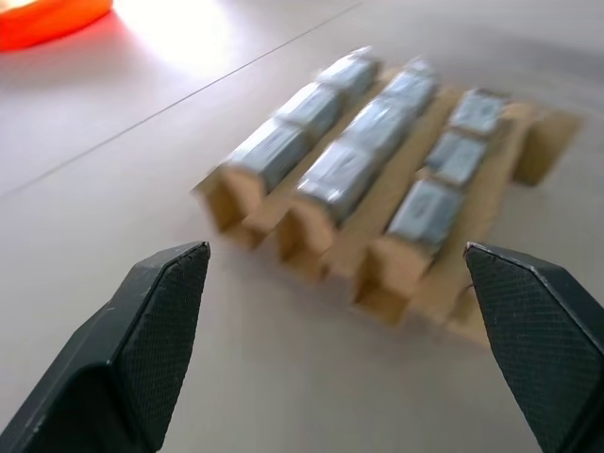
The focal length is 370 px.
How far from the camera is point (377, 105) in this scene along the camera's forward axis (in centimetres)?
20.6

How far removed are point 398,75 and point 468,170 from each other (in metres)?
0.083

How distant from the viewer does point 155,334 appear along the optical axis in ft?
0.219

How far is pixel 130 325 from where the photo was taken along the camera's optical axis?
0.199 feet

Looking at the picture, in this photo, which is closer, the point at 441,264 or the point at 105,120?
the point at 441,264

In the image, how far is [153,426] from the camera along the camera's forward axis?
0.216 feet

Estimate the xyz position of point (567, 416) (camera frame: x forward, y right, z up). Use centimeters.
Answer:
(6.2, 4.4, -3.2)

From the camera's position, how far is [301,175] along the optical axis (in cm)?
19.3

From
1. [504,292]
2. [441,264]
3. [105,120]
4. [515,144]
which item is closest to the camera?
[504,292]

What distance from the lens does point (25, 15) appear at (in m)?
0.318

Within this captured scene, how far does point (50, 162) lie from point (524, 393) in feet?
0.949

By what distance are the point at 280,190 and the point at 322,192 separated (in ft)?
0.091

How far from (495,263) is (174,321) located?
72mm

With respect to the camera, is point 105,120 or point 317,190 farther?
point 105,120

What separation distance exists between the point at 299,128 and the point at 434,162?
72mm

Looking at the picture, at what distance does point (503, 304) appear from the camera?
0.083 metres

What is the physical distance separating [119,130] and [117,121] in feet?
0.044

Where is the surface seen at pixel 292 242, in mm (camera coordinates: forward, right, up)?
(189, -6, -8)

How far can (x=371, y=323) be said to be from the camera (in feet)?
0.554

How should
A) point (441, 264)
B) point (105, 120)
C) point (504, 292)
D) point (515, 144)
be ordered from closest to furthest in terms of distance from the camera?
1. point (504, 292)
2. point (441, 264)
3. point (515, 144)
4. point (105, 120)

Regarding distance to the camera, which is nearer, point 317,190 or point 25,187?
point 317,190

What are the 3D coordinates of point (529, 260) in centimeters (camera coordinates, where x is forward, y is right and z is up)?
(7.8, 4.8, -0.7)

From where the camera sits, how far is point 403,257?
15.4 centimetres
